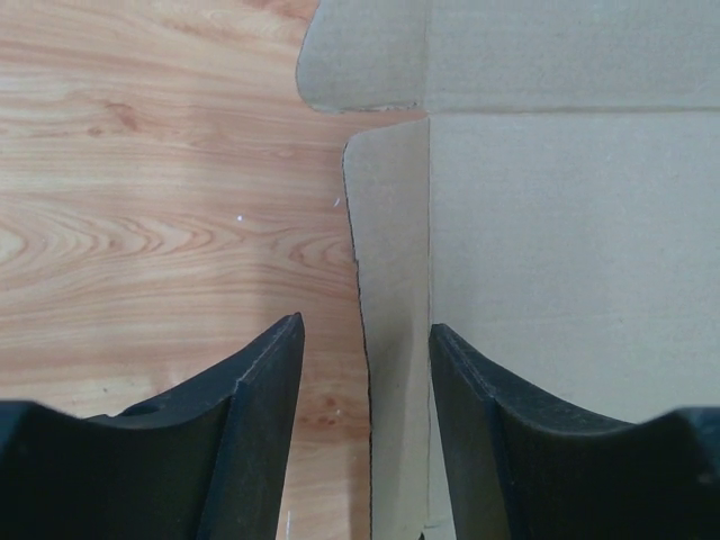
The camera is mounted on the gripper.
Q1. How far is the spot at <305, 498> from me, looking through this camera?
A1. 24.7 cm.

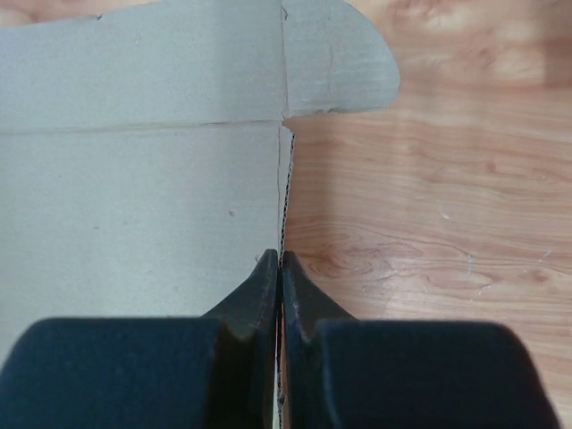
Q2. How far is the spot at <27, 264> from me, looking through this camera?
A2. 30.4 cm.

